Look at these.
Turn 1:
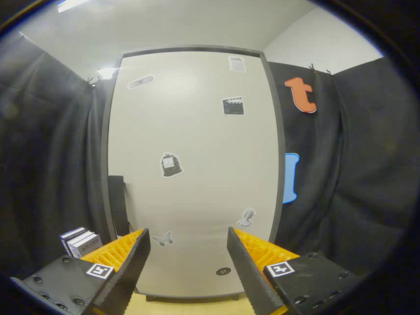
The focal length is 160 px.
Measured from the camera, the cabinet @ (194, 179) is 30.1 cm away.
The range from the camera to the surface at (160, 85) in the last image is 30.1 cm.
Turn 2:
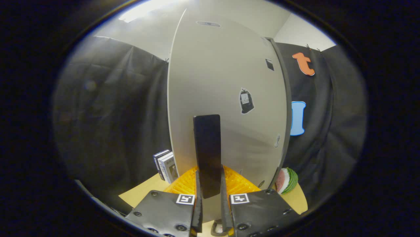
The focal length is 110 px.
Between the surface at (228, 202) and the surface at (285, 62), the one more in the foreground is the surface at (228, 202).
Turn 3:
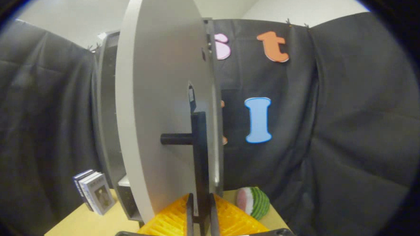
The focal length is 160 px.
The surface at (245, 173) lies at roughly 94.6 cm from the camera.
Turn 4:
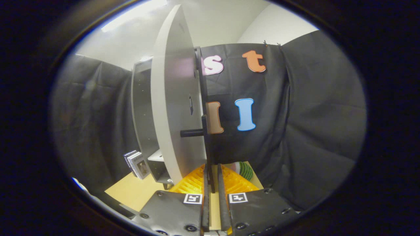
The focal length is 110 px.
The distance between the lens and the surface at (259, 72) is 78.0 cm.
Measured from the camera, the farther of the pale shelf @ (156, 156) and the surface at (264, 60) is the surface at (264, 60).
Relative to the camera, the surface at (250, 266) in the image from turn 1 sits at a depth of 8.0 cm.
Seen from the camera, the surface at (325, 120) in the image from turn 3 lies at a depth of 78.7 cm.
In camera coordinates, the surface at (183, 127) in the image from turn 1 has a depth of 30.2 cm.
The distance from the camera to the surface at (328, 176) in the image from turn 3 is 70.5 cm.
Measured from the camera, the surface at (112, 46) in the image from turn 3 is 40.6 cm away.
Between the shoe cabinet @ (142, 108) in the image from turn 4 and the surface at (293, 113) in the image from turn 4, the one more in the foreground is the shoe cabinet @ (142, 108) in the image from turn 4.
